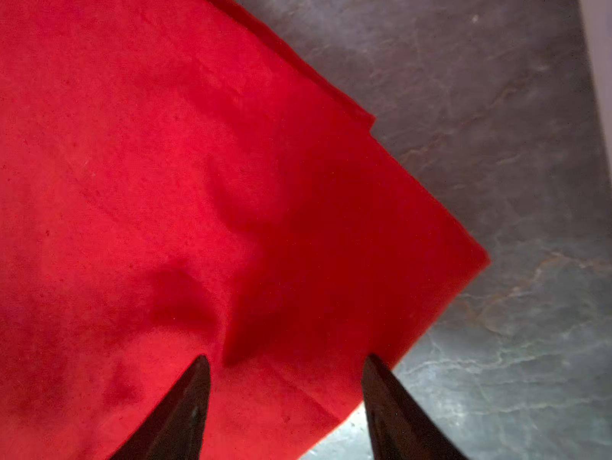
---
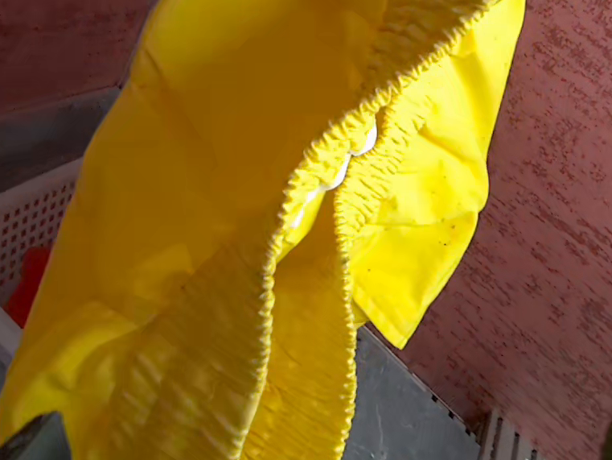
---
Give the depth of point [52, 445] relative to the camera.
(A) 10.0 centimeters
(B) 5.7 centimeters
(A)
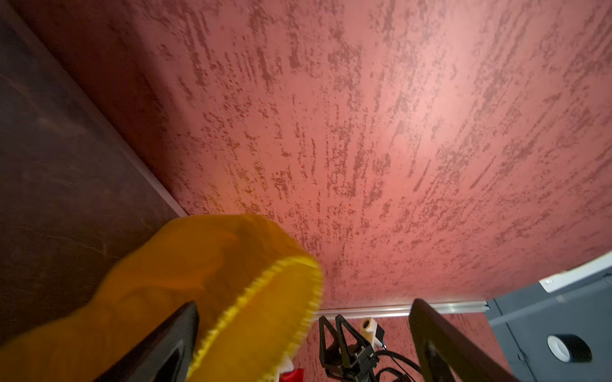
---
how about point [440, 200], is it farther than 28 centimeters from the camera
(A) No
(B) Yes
(B)
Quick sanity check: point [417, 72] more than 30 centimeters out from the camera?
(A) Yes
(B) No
(B)
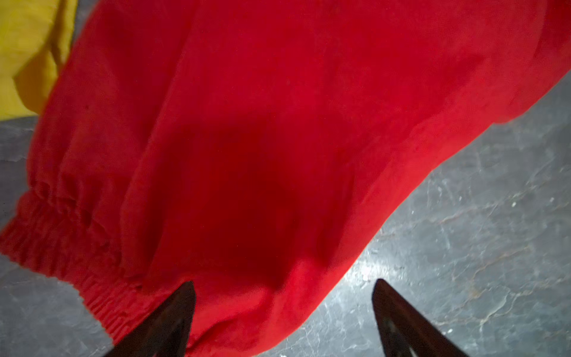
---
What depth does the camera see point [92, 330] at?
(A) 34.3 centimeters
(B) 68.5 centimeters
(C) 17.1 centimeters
(C)
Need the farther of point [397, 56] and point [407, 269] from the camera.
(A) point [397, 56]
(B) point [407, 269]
(B)
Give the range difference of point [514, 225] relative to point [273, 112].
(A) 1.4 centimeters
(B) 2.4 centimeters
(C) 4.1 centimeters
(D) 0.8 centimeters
(C)
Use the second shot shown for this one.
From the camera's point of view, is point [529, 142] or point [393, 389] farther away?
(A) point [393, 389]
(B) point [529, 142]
(A)
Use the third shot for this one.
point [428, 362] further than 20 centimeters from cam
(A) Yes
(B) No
(B)
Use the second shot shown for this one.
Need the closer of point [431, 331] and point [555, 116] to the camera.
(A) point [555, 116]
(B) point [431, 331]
(A)
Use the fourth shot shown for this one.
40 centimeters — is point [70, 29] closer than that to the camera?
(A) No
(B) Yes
(B)
